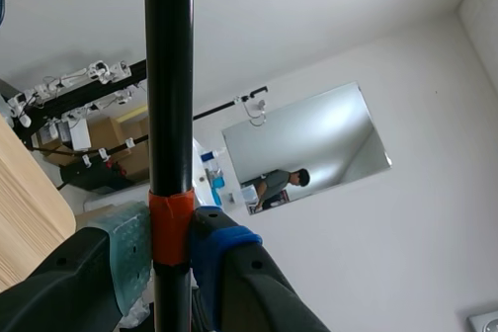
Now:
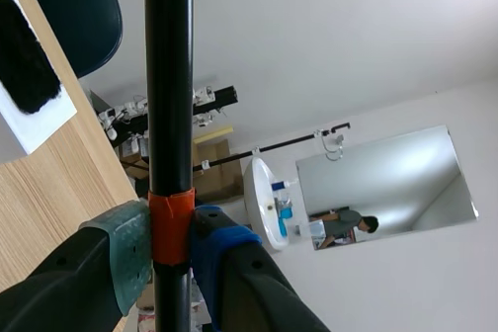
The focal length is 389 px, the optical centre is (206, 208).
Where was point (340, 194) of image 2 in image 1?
[268, 157]
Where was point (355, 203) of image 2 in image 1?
[283, 164]
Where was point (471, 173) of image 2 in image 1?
[383, 125]
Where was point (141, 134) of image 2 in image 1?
[59, 118]
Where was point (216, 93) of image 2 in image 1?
[132, 67]
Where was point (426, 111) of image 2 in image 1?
[337, 69]
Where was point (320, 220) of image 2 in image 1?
[252, 185]
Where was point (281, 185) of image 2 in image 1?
[210, 155]
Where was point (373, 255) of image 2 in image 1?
[303, 212]
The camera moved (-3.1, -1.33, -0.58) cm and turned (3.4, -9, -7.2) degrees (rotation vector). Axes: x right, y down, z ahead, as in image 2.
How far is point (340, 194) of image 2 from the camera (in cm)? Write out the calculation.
In image 1: (268, 157)
Lens distortion: small
Without the rotation = (268, 157) rotated by (-3.4, 9, 7.2) degrees = (337, 191)
Parallax in x = 337 - 340 = -3 px, too small to triangulate
Estimated depth: about 255.6 cm
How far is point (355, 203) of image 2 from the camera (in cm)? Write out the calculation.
In image 1: (283, 164)
Lens distortion: small
Without the rotation = (283, 164) rotated by (-3.4, 9, 7.2) degrees = (352, 200)
Parallax in x = 352 - 355 = -3 px, too small to triangulate
Estimated depth: about 252.0 cm
